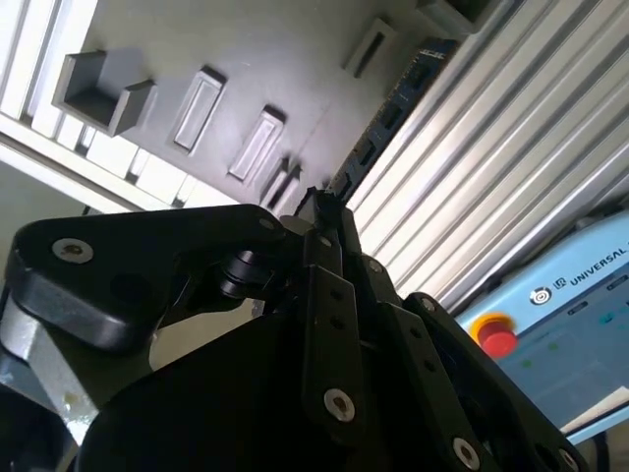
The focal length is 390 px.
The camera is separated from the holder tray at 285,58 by 0.254 metres.
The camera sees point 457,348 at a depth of 0.100 metres.
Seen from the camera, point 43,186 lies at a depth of 0.304 metres.
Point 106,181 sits 0.300 metres from the camera.
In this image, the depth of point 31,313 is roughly 0.065 metres.
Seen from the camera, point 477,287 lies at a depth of 0.352 metres.
